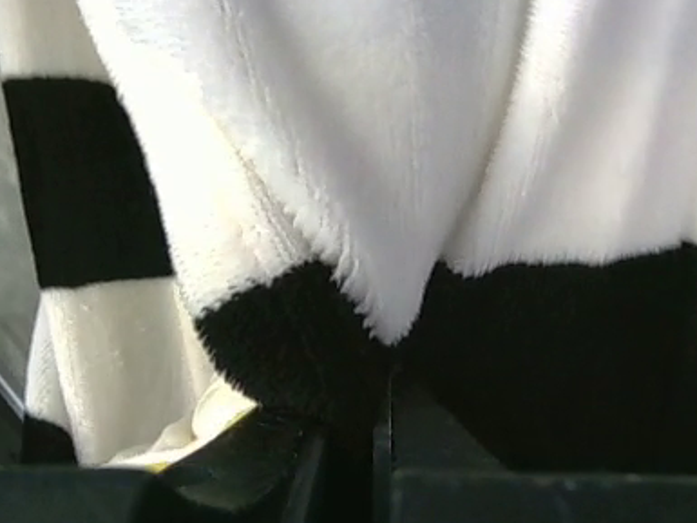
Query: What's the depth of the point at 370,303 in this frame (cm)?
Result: I'd say 11.3 cm.
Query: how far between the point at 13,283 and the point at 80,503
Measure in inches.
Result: 19.1 in or so.
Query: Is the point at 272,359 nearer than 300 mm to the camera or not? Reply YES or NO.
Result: YES
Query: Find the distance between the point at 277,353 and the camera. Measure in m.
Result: I'd estimate 0.107 m.
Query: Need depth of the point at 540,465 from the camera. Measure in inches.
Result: I'd say 5.6 in.
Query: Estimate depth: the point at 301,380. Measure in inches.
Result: Approximately 4.2 in.
